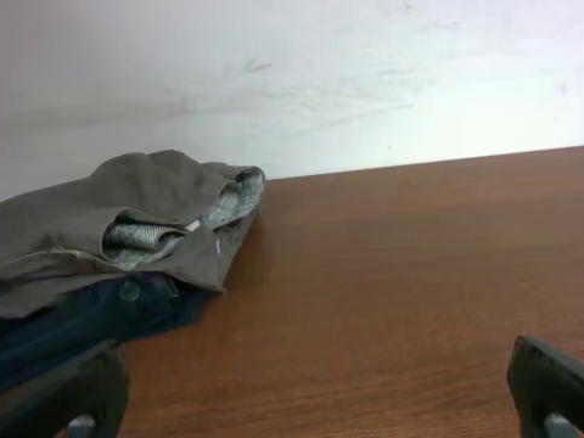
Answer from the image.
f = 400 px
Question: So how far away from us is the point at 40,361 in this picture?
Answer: About 32.1 centimeters

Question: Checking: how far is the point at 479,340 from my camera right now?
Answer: About 30.1 centimeters

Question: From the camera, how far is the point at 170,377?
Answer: About 31.3 centimeters

